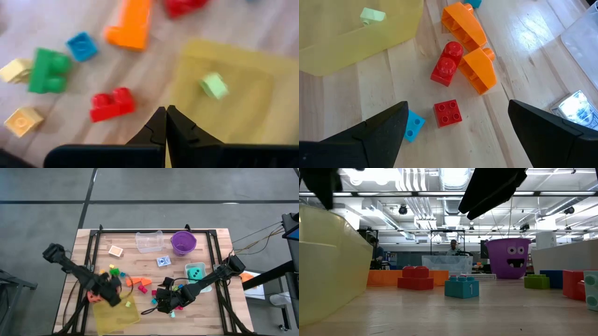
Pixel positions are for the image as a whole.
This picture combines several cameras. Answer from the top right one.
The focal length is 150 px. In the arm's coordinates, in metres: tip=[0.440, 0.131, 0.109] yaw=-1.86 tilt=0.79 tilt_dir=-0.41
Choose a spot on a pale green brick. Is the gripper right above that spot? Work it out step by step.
Pale green brick: at (372, 15)
Spot straight below the gripper: (444, 129)
Gap right in the picture ≈ -0.116 m
Gap up in the picture ≈ 0.156 m
Picture right, in the arm's axes = (cos(yaw), sin(yaw)) = (cos(-1.86), sin(-1.86)) = (-0.285, -0.958)
Picture up, in the arm's axes = (-sin(yaw), cos(yaw)) = (0.958, -0.285)
Move = gap right × picture right + gap up × picture up = -0.116 × (-0.285, -0.958) + 0.156 × (0.958, -0.285) = (0.183, 0.067) m
New position = tip + move = (0.440, 0.131) + (0.183, 0.067) = (0.623, 0.198) m
Distance to move = √(0.183² + 0.067²) = 0.195 m
Lined up (within 0.02 m)? 0.195 ≥ 0.02, so no
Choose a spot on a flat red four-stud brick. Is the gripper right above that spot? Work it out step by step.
Flat red four-stud brick: at (448, 112)
Spot straight below the gripper: (444, 129)
Gap right in the picture ≈ 0.003 m
Gap up in the picture ≈ 0.020 m
Picture right, in the arm's axes = (cos(yaw), sin(yaw)) = (cos(-1.86), sin(-1.86)) = (-0.285, -0.958)
Picture up, in the arm's axes = (-sin(yaw), cos(yaw)) = (0.958, -0.285)
Move = gap right × picture right + gap up × picture up = 0.003 × (-0.285, -0.958) + 0.020 × (0.958, -0.285) = (0.018, -0.009) m
New position = tip + move = (0.440, 0.131) + (0.018, -0.009) = (0.458, 0.122) m
Distance to move = √(0.018² + (-0.009)²) = 0.02012 m
Lined up (within 0.02 m)? 0.02012 ≥ 0.02, so no
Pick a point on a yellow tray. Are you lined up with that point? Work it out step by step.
Yellow tray: at (354, 44)
Spot straight below the gripper: (444, 129)
Gap right in the picture ≈ -0.122 m
Gap up in the picture ≈ 0.094 m
Picture right, in the arm's axes = (cos(yaw), sin(yaw)) = (cos(-1.86), sin(-1.86)) = (-0.285, -0.958)
Picture up, in the arm's axes = (-sin(yaw), cos(yaw)) = (0.958, -0.285)
Move = gap right × picture right + gap up × picture up = -0.122 × (-0.285, -0.958) + 0.094 × (0.958, -0.285) = (0.125, 0.090) m
New position = tip + move = (0.440, 0.131) + (0.125, 0.090) = (0.565, 0.221) m
Distance to move = √(0.125² + 0.090²) = 0.154 m
Lined up (within 0.02 m)? 0.154 ≥ 0.02, so no
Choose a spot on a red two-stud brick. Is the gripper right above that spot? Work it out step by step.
Red two-stud brick: at (446, 64)
Spot straight below the gripper: (444, 129)
Gap right in the picture ≈ -0.003 m
Gap up in the picture ≈ 0.085 m
Picture right, in the arm's axes = (cos(yaw), sin(yaw)) = (cos(-1.86), sin(-1.86)) = (-0.285, -0.958)
Picture up, in the arm's axes = (-sin(yaw), cos(yaw)) = (0.958, -0.285)
Move = gap right × picture right + gap up × picture up = -0.003 × (-0.285, -0.958) + 0.085 × (0.958, -0.285) = (0.082, -0.021) m
New position = tip + move = (0.440, 0.131) + (0.082, -0.021) = (0.522, 0.110) m
Distance to move = √(0.082² + (-0.021)²) = 0.085 m
Lined up (within 0.02 m)? 0.085 ≥ 0.02, so no
